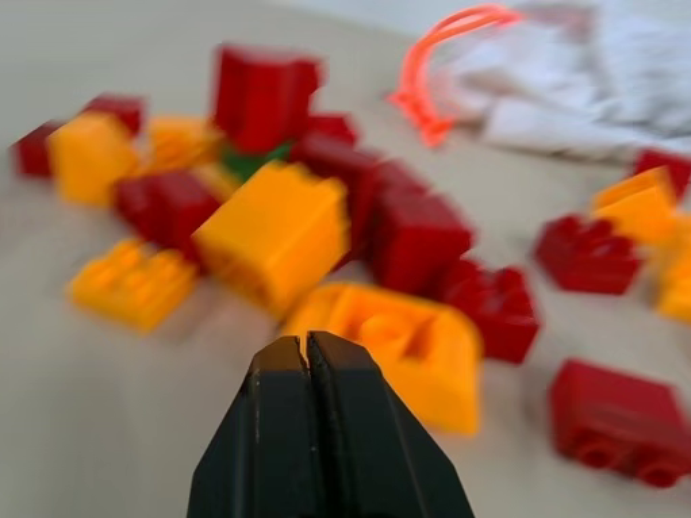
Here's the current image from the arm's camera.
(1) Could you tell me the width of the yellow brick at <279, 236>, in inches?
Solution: I'd estimate 1.9 inches.
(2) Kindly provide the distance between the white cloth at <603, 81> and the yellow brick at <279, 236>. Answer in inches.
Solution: Just about 13.4 inches.
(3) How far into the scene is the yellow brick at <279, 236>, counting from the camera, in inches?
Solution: The depth is 6.6 inches.
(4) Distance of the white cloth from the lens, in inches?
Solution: It's about 14.8 inches away.
